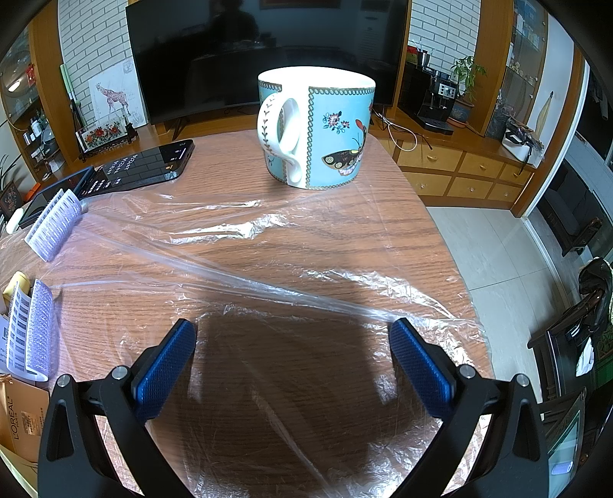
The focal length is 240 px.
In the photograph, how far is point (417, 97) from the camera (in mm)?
928

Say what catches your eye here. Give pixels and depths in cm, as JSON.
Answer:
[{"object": "dark phone", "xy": [148, 163], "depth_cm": 19.5}, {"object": "butterfly mug", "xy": [318, 128], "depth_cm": 13.1}]

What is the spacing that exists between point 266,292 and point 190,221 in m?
0.079

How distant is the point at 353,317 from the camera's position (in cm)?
11.5

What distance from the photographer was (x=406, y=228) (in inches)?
5.94

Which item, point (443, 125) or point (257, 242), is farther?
point (443, 125)

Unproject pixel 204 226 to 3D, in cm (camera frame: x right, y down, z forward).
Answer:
(-6.2, -2.1, 15.1)

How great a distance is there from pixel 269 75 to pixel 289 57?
942 millimetres

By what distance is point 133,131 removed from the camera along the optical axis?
0.949 metres

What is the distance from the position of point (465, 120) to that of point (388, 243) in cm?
169.2

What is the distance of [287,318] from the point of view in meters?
0.115

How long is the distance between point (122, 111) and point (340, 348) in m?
1.442

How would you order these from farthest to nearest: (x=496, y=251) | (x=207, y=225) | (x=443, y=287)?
(x=496, y=251) → (x=207, y=225) → (x=443, y=287)

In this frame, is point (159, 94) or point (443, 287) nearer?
point (443, 287)

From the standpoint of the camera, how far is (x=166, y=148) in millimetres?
210

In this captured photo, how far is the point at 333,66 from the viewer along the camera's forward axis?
777mm

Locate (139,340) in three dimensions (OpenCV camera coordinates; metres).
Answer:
(-0.086, 0.046, 0.105)

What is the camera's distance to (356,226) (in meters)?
0.150
